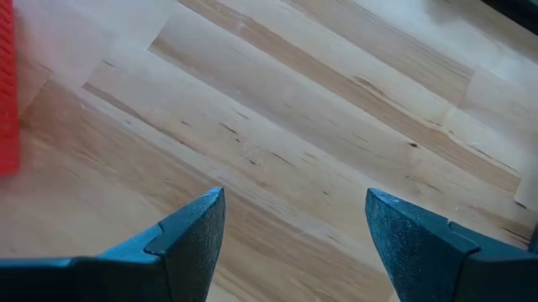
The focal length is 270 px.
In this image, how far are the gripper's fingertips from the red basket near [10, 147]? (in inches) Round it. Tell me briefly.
Looks like 7 inches.
